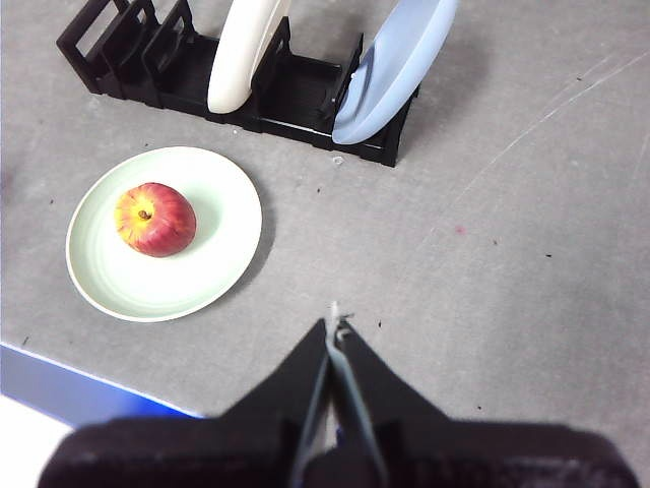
Query: Tell me how far into the scene point column 246, row 308 sits, measured from the camera. Answer in a sentence.
Result: From the lens, point column 246, row 308 is about 17.9 in away.
Query: Which object lies further away from the lens, point column 232, row 63 or point column 192, row 263? Answer in a sentence.
Result: Of point column 232, row 63 and point column 192, row 263, the one with the larger depth is point column 192, row 263.
Query: Tell me the distance between the camera and point column 336, row 127. Answer in a sentence.
Result: Point column 336, row 127 appears at a camera distance of 20.1 in.
Query: Please report the distance between the lens and point column 586, row 322. Answer in a sentence.
Result: From the look of it, point column 586, row 322 is 17.2 in from the camera.
Query: Identify whichever of point column 551, row 108 and point column 450, row 356 lies farther from the camera. Answer in a sentence.
Result: Checking point column 551, row 108 against point column 450, row 356, the farther from the camera turns out to be point column 551, row 108.
